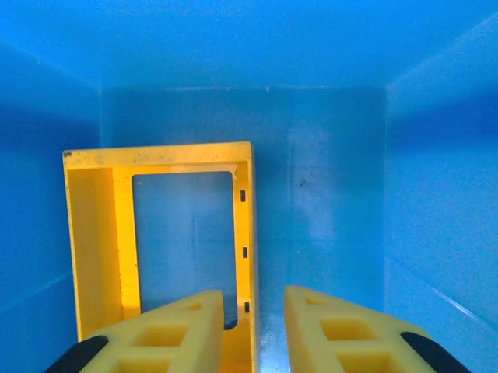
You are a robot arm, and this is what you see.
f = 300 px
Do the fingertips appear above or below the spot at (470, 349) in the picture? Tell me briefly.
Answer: In the picture, the fingertips are above the spot at (470, 349).
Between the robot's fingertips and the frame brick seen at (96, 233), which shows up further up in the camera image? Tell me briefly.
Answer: The frame brick seen at (96, 233) is further up in the camera image.
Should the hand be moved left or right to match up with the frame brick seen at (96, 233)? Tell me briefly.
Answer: The frame brick seen at (96, 233)? left.
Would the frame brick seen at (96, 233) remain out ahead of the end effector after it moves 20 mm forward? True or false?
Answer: true
